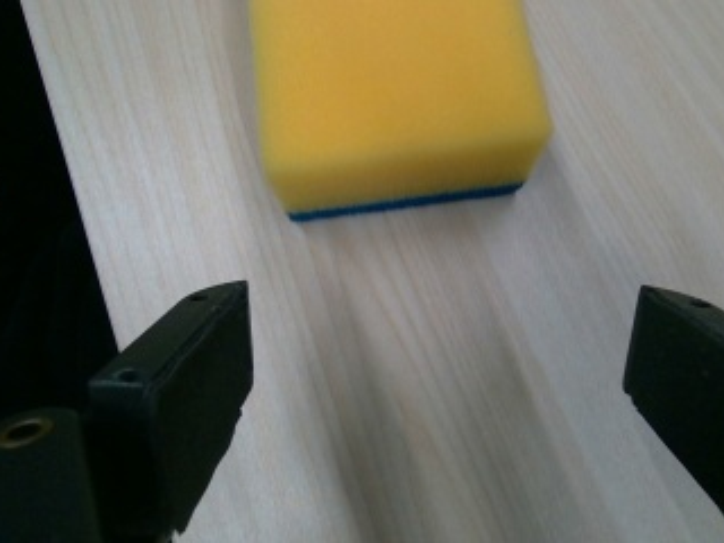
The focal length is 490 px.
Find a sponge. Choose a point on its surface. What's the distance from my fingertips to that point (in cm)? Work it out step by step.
Where the fingertips would meet: pixel (429, 299), depth ≈ 11.2 cm
Sponge: pixel (406, 121), depth ≈ 11.7 cm
Ahead = object depth − fingertip depth = 11.7 − 11.2 = 0.5 cm
Right of the fingertips ≈ -0.5 cm
Down from the fingertips ≈ -4.2 cm
Distance = √(ahead² + right² + down²) = √(0.5² + (-0.5)² + (-4.2)²) = 4.3 cm
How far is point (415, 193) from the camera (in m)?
0.138
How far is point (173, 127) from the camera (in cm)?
15.3
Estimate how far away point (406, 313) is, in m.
0.140
